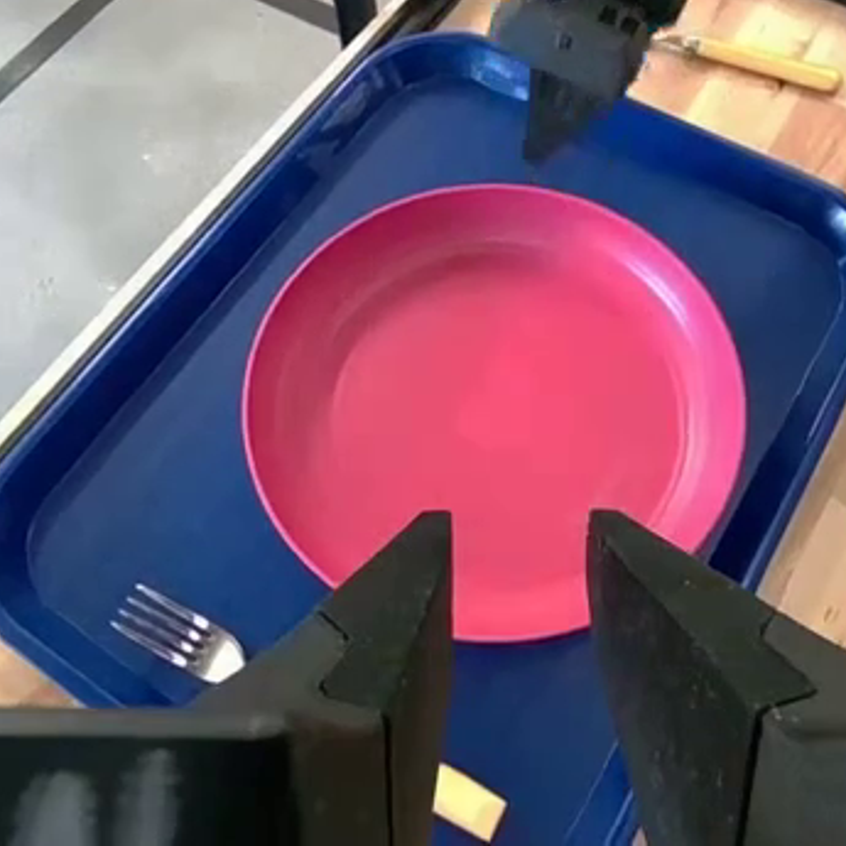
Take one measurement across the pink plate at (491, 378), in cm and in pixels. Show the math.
True size ≈ 25.1 cm
Edge pixels: (292, 548), (687, 270)
Size in the image = √((687 − 292)² + (548 − 270)²) = 483 px
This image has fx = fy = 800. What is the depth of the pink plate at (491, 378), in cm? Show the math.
Distance from the camera = focal length × true size ÷ size in the image = 800 × 25.1 ÷ 483 = 41.6 cm
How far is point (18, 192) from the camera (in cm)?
159.9
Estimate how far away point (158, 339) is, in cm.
45.4
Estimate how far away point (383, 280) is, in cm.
45.5
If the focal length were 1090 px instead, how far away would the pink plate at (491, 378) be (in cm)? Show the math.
Distance from the camera = focal length × true size ÷ size in the image = 1090 × 25.1 ÷ 483 = 56.6 cm
